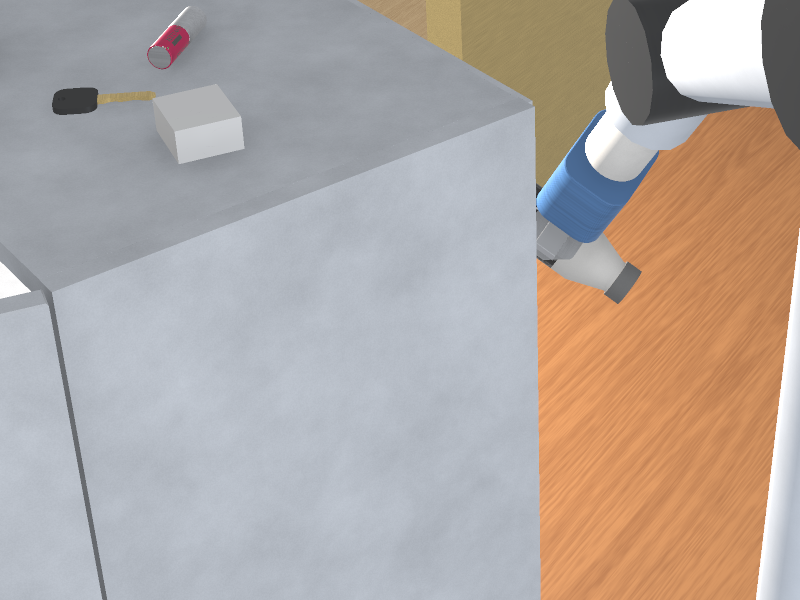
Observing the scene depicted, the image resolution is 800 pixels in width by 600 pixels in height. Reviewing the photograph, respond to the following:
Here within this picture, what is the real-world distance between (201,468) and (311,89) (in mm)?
205

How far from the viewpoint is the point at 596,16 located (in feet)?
11.200

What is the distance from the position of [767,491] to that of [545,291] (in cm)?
38.5

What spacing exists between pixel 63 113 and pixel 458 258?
215mm

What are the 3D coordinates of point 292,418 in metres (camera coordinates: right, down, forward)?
(-0.054, 0.059, 0.948)

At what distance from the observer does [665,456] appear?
175.5 cm

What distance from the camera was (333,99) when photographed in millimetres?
970

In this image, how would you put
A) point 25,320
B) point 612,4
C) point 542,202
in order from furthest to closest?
1. point 542,202
2. point 612,4
3. point 25,320

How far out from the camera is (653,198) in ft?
7.032

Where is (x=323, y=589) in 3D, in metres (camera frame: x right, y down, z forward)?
(-0.041, 0.155, 1.017)

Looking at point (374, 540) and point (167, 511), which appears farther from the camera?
point (374, 540)

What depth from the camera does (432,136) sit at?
93.1 cm

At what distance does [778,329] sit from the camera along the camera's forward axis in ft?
6.287

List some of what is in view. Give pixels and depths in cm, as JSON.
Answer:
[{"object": "battery", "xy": [176, 37], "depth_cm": 101.1}, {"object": "block", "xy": [198, 123], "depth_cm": 91.7}]

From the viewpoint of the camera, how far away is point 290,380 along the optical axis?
93.6cm

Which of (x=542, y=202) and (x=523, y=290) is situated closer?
(x=523, y=290)

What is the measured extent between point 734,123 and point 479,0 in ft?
2.816

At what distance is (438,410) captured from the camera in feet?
3.308
